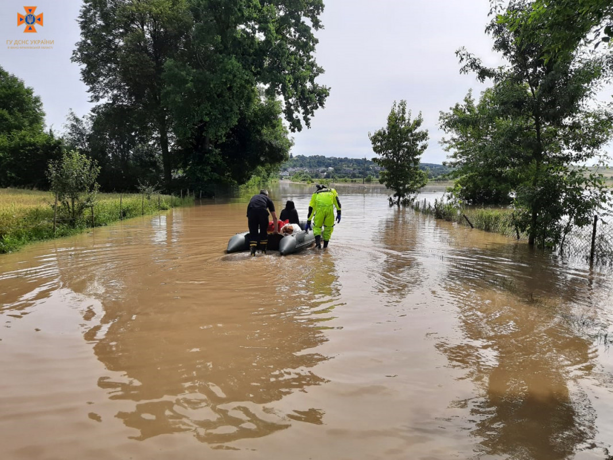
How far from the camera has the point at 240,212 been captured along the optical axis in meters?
22.7

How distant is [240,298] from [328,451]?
3641 mm

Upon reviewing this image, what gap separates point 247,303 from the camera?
5.93 meters

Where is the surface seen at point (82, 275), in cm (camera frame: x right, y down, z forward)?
(-429, 86, 757)

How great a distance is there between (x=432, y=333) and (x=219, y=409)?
115 inches

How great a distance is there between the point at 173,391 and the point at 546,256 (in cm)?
1070

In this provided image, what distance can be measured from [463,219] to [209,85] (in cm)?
1852

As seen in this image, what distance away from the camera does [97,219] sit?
49.5 feet

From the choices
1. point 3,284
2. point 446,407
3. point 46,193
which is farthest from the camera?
point 46,193

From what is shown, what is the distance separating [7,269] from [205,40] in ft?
74.6

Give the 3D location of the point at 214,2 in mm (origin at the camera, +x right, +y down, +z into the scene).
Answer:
(-6093, -15005, 26047)

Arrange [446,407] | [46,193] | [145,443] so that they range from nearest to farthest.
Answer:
[145,443]
[446,407]
[46,193]

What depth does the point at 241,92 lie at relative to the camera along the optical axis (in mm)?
28094

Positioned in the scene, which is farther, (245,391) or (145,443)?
(245,391)

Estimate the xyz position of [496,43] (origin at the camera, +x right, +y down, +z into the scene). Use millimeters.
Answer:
(5690, -5595, 11867)

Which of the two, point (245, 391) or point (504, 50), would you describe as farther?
point (504, 50)

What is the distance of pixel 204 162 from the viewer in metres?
32.1

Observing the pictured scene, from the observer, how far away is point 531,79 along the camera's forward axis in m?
11.7

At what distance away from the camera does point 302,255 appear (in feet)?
32.5

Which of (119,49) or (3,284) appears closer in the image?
(3,284)

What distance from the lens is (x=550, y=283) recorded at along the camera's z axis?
7.88 metres

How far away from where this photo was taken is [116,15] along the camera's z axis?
2950 centimetres

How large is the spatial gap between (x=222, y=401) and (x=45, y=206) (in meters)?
15.0
